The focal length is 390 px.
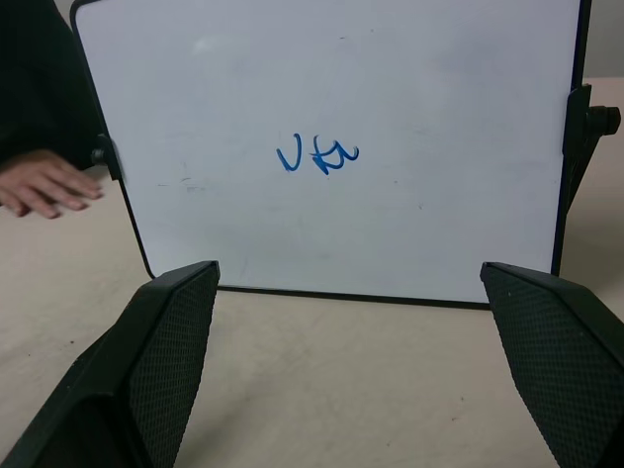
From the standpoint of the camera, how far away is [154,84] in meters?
0.24

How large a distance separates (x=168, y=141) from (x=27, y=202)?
356mm

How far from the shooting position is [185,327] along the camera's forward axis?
0.251 ft

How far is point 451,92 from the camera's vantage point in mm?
195

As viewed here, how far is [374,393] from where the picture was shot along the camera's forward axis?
205 millimetres

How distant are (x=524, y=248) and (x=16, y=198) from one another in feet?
1.90

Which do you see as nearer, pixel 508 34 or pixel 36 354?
pixel 508 34

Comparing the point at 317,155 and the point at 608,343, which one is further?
the point at 317,155

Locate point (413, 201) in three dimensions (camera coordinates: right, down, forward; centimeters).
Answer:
(5.8, -1.9, 22.2)

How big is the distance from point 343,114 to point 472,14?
76 mm

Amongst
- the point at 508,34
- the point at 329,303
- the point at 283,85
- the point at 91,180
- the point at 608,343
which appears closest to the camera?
the point at 608,343

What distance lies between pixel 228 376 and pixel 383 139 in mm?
163

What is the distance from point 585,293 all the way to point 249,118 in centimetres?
20.0

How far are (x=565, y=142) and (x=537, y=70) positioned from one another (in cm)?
3.7

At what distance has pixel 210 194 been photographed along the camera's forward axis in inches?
10.36

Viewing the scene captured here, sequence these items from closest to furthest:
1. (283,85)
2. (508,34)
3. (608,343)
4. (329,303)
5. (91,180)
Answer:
(608,343)
(508,34)
(283,85)
(329,303)
(91,180)

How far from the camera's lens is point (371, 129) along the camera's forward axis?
0.21 metres

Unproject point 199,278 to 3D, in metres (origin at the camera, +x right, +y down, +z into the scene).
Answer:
(-0.025, 0.010, 0.086)

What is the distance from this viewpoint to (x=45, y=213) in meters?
0.48

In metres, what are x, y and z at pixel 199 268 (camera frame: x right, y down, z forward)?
(-0.026, 0.008, 0.090)

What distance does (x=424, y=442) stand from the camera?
7.04 inches

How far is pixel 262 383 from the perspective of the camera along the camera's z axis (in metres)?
0.22

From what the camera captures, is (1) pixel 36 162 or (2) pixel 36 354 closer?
(2) pixel 36 354
